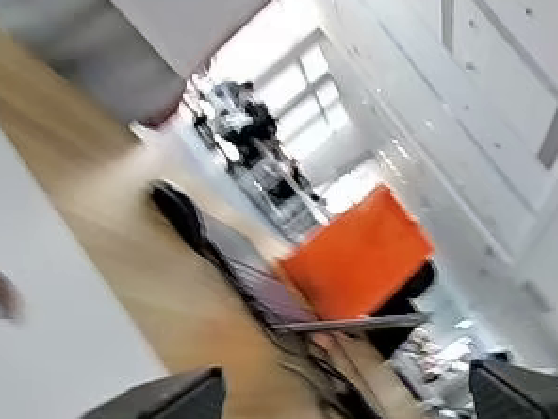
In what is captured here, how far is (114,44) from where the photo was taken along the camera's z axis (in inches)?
32.70

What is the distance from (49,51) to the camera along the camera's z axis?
80.6 centimetres

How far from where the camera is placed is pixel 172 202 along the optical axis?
28.63 inches

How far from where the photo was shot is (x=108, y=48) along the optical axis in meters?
0.830

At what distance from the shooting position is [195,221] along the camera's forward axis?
73.6cm

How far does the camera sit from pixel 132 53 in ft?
2.788

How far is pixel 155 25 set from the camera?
0.845 m
